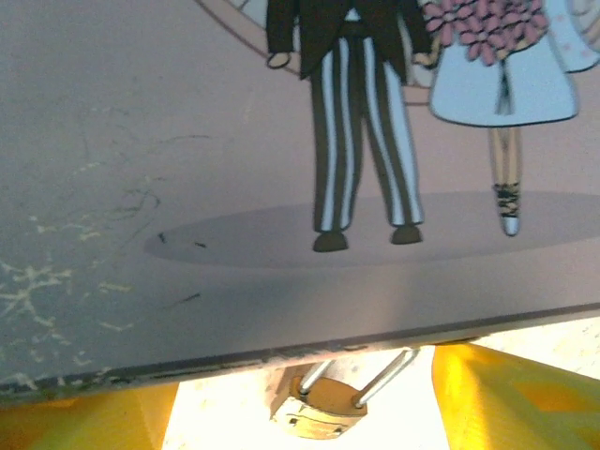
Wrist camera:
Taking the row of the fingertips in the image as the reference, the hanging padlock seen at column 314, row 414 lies below it.
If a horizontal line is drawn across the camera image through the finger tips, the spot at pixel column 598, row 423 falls below it.
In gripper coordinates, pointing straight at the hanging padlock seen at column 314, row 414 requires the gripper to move down.
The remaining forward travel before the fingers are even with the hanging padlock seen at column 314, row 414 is 1.3 centimetres.
